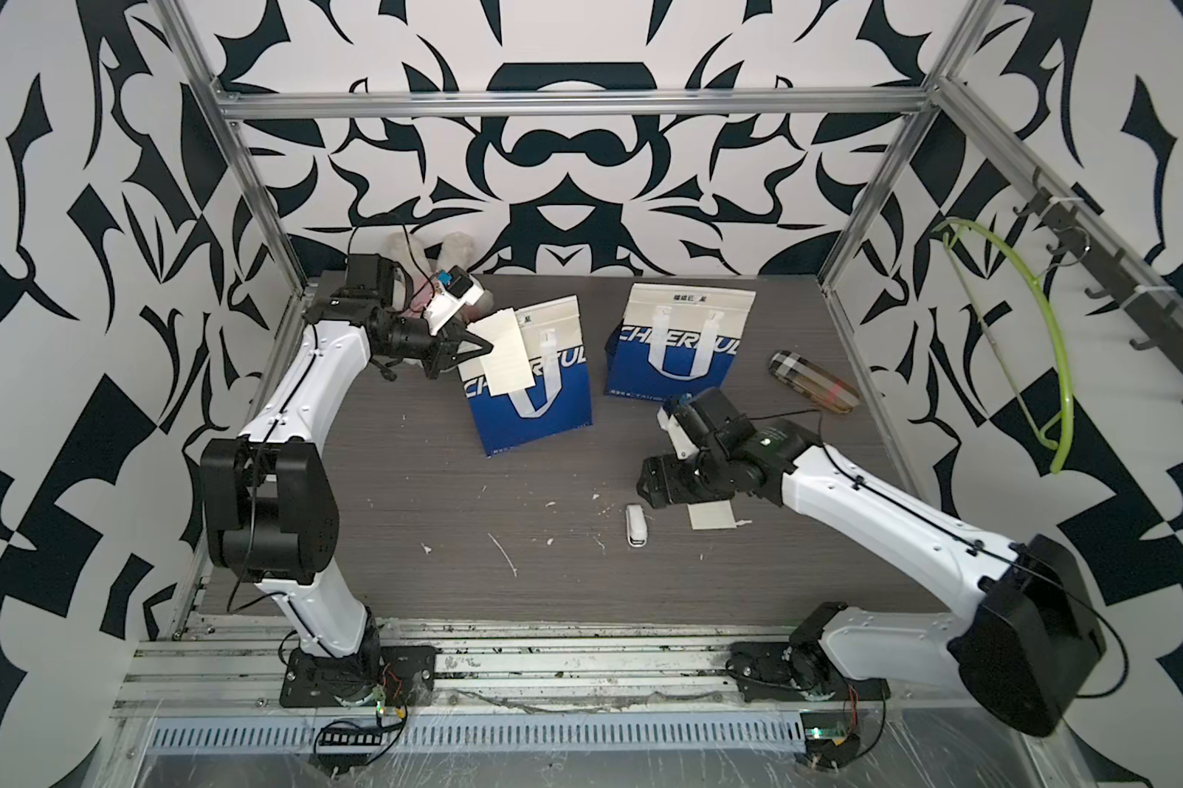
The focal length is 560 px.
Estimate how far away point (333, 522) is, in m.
0.522
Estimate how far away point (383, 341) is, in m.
0.680
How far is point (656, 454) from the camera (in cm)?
96.6
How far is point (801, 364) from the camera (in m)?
1.049
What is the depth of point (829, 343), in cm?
113.3
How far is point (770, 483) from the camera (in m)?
0.578
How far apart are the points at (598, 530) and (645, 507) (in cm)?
8.7
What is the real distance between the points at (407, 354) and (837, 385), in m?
0.772
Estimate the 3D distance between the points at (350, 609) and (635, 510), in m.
0.440
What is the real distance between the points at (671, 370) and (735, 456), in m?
0.335
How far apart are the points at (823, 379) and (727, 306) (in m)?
0.302
